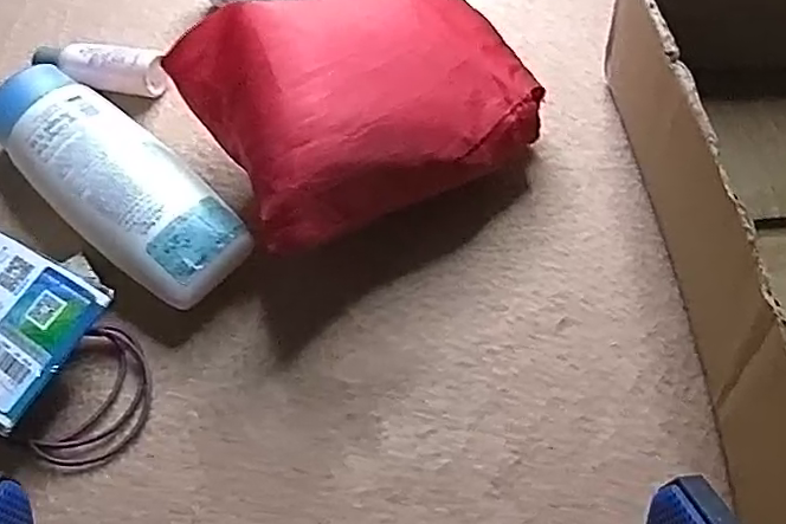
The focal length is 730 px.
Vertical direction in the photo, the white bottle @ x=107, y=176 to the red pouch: up.
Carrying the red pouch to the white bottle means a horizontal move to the left in the frame.
